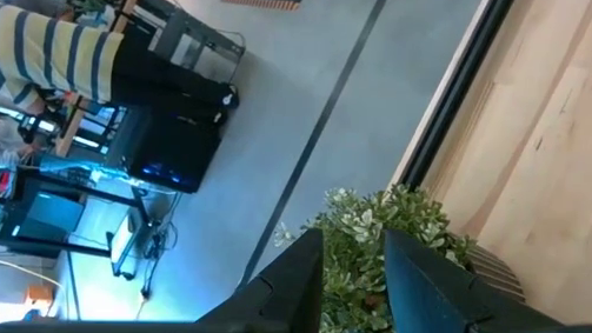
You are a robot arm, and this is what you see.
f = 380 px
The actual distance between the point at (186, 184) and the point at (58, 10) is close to 1.58 m.
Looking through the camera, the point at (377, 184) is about 1.65 m away.
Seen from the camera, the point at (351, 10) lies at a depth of 2.23 m.
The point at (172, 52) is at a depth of 3.11 m.
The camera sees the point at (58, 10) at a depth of 2.96 m.
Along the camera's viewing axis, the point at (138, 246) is 3.37 m out.
